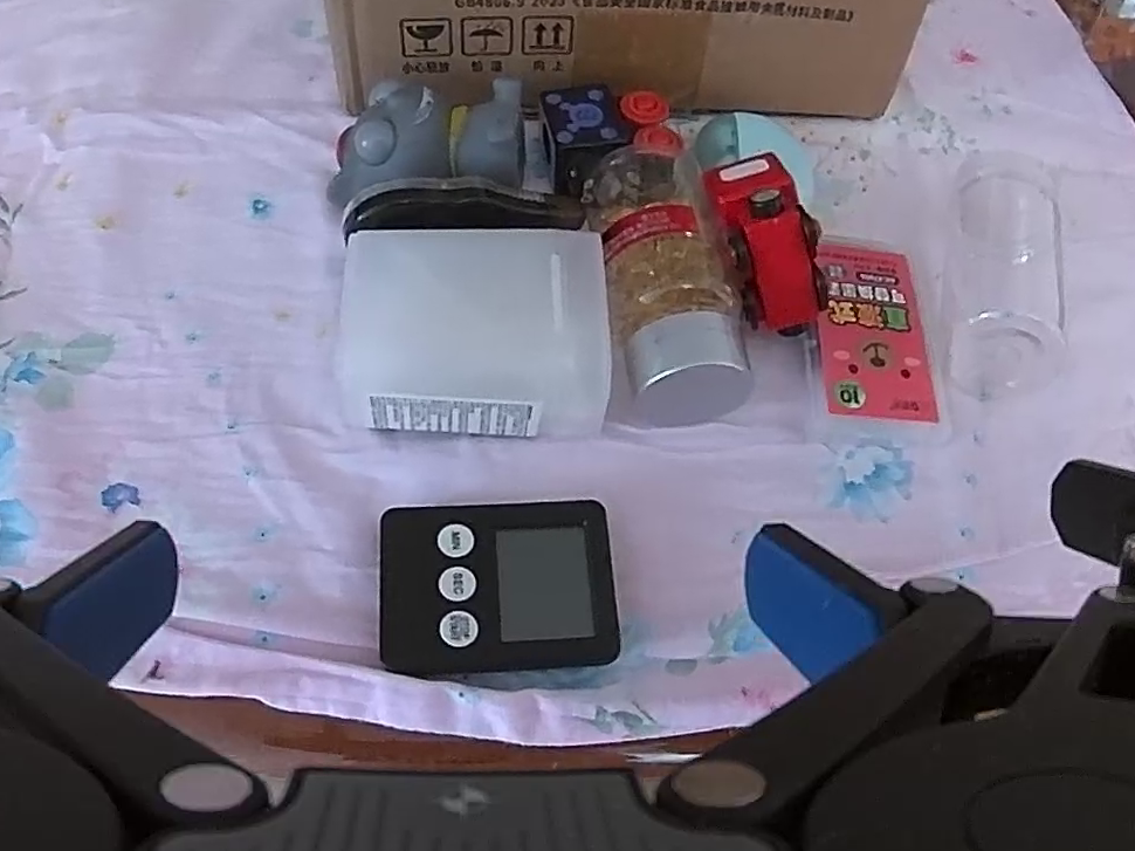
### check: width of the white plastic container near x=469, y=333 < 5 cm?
No.

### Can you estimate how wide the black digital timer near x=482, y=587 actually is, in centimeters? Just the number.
6.8

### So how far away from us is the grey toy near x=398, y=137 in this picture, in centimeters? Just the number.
31.1

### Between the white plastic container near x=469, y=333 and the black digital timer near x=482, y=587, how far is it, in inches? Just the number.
2.9

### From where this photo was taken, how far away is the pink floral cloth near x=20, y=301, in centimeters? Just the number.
30.9

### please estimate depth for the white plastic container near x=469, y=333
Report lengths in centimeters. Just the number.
25.8

